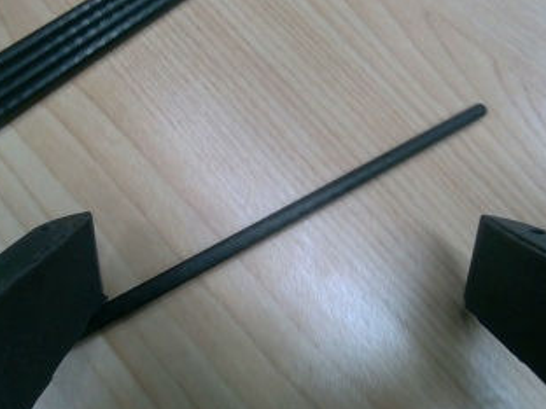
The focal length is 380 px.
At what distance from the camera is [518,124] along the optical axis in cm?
11.9

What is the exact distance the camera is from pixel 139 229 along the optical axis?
0.10 meters

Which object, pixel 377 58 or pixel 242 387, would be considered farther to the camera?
pixel 377 58

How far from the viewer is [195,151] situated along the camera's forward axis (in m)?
0.11

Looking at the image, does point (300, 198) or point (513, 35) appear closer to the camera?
point (300, 198)

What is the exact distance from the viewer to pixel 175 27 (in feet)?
0.40

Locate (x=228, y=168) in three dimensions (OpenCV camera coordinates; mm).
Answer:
(-13, -10, 107)

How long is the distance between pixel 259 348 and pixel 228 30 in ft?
0.32

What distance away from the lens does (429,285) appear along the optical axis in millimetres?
99

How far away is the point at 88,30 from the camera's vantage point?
117mm

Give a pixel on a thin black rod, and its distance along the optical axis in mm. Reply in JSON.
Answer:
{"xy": [298, 207], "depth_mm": 103}

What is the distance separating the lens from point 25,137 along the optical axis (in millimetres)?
105

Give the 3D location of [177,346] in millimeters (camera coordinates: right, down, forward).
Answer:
(-23, 34, 90)

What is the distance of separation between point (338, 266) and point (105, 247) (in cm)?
6.1

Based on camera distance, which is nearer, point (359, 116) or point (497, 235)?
point (497, 235)

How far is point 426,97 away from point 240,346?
0.300ft

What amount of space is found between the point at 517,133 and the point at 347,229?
6.1 cm

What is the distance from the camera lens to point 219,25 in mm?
124
